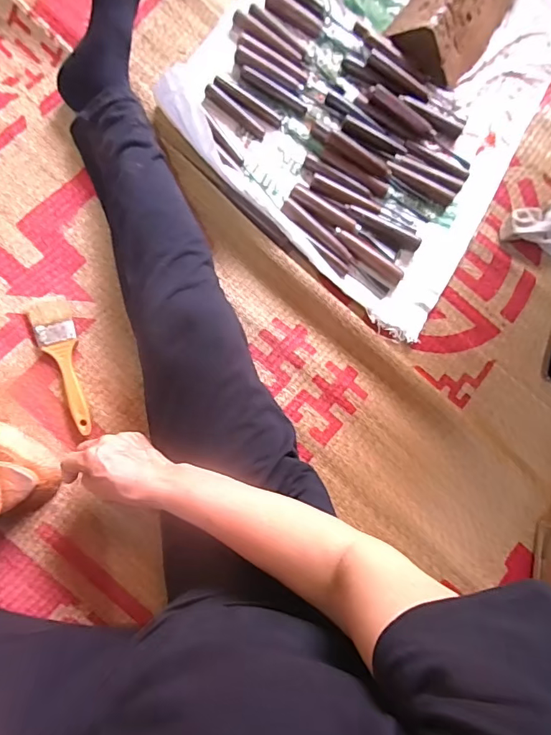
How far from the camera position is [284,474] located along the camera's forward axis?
47.2 centimetres

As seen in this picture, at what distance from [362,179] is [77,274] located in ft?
1.351

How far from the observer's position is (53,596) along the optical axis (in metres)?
0.525

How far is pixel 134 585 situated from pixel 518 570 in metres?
0.495

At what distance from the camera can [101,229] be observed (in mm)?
604

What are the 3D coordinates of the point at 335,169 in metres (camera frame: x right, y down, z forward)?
(0.085, -0.278, 0.642)

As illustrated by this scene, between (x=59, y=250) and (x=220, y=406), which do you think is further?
(x=59, y=250)

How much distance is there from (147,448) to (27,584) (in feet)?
0.745

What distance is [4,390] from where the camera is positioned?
55.7 centimetres

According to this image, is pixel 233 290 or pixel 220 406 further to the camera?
pixel 233 290

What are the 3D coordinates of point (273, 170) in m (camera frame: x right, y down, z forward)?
(-0.003, -0.275, 0.640)

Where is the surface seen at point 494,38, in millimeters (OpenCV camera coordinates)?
(338, -507, 706)

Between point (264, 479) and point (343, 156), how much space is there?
1.502 ft

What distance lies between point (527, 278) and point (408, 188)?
8.56 inches

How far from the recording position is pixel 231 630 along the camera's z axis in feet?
1.113

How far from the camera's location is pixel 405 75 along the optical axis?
0.669 meters

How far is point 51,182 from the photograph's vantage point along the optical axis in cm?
60.3

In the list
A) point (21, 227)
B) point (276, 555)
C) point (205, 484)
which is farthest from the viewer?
point (21, 227)

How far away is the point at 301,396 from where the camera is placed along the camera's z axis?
0.608 metres

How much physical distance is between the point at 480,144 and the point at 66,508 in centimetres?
76.6

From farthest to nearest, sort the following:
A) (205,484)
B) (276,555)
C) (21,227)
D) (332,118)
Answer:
(332,118) → (21,227) → (205,484) → (276,555)

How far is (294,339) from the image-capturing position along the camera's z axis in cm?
61.5
